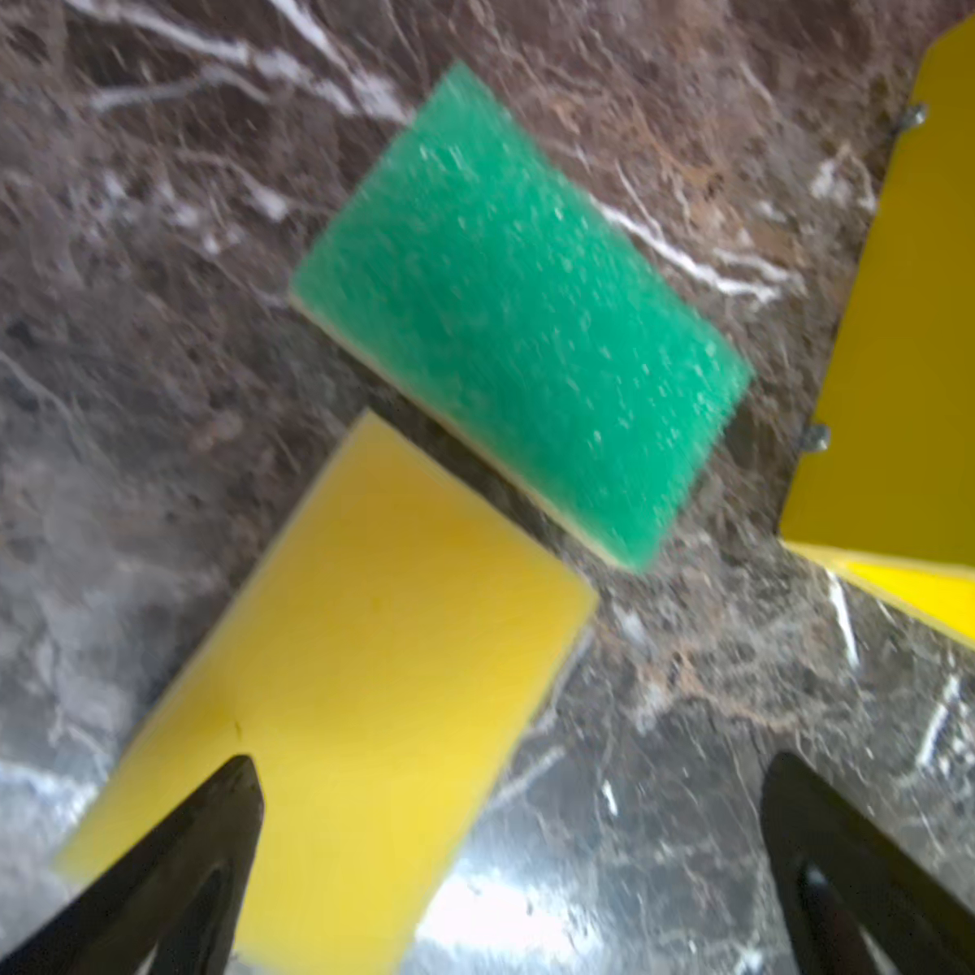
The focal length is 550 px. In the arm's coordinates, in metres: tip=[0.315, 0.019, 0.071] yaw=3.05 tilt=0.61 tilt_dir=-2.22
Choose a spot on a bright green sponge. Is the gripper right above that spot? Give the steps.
Bright green sponge: pixel (470, 275)
Going straight down, the gripper lands at: (441, 703)
Error right in the image ≈ 0.006 m
Error up in the image ≈ 0.097 m
Image right, in the arm's axes = (cos(yaw), sin(yaw)) = (cos(3.05), sin(3.05)) = (-0.996, 0.091)
Image up, in the arm's axes = (-sin(yaw), cos(yaw)) = (-0.091, -0.996)
Move = error right * image right + error up * image up = 0.006 * (-0.996, 0.091) + 0.097 * (-0.091, -0.996) = (-0.015, -0.096) m
Target = tip + move = (0.315, 0.019) + (-0.015, -0.096) = (0.300, -0.077) m
Length of the move = sqrt((-0.015)^2 + (-0.096)^2) = 0.097 m
Lined up (within 0.02 m)? 0.097 >= 0.02, so no
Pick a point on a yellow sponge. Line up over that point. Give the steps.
Yellow sponge: pixel (379, 658)
Going straight down, the gripper lands at: (441, 703)
Error right in the image ≈ -0.015 m
Error up in the image ≈ 0.011 m
Image right, in the arm's axes = (cos(yaw), sin(yaw)) = (cos(3.05), sin(3.05)) = (-0.996, 0.091)
Image up, in the arm's axes = (-sin(yaw), cos(yaw)) = (-0.091, -0.996)
Move = error right * image right + error up * image up = -0.015 * (-0.996, 0.091) + 0.011 * (-0.091, -0.996) = (0.014, -0.012) m
Target = tip + move = (0.315, 0.019) + (0.014, -0.012) = (0.329, 0.007) m
Length of the move = sqrt(0.014^2 + (-0.012)^2) = 0.018 m
Lined up already (within 0.02 m)? 0.018 < 0.02, so yes
